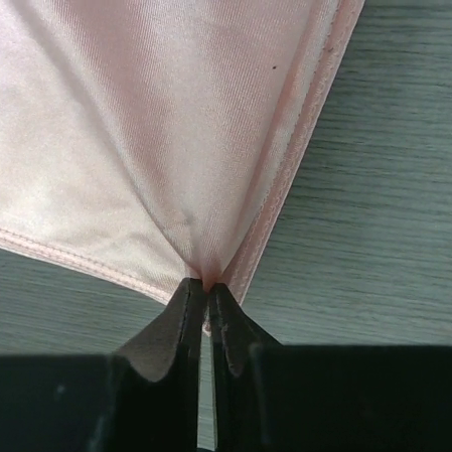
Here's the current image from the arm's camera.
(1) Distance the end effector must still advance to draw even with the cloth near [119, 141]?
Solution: 34mm in the pointing direction.
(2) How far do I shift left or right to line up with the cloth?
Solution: Approximately 29mm left.
